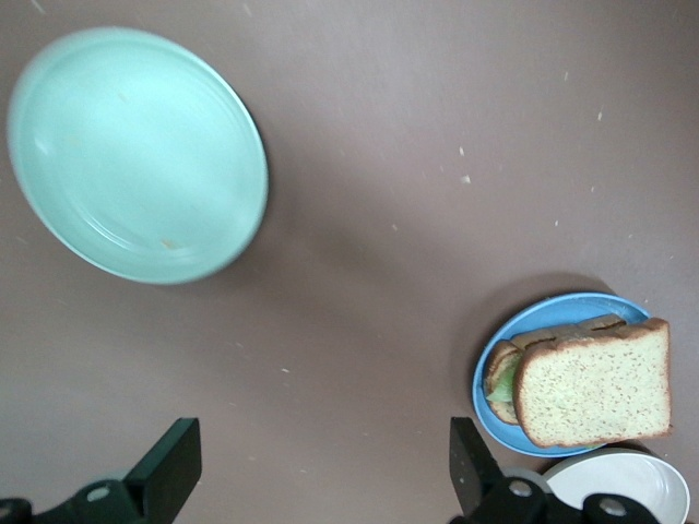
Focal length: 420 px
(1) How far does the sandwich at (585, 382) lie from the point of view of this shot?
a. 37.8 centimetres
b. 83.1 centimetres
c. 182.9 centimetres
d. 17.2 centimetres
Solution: a
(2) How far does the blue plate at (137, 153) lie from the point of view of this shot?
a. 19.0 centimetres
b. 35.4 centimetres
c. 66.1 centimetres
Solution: b
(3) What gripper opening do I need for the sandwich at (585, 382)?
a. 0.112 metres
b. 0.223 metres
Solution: a
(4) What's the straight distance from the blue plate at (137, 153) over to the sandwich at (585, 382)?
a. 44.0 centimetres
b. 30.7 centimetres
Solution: a
